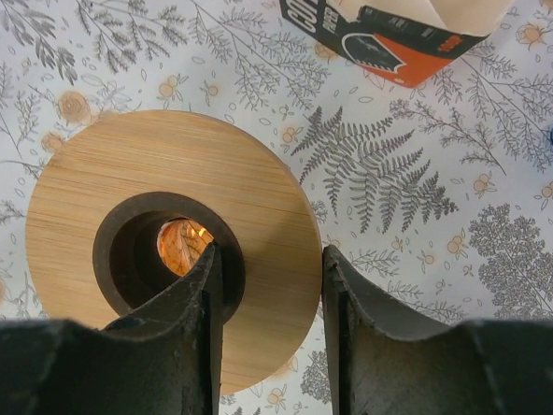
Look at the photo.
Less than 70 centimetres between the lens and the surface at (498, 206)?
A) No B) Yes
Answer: B
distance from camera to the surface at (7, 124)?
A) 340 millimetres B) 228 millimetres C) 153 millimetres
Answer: A
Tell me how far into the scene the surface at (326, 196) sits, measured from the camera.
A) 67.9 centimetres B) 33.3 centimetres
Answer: B
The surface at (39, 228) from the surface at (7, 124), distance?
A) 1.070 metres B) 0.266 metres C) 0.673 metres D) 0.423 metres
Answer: B
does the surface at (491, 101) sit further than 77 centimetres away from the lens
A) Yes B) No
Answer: B
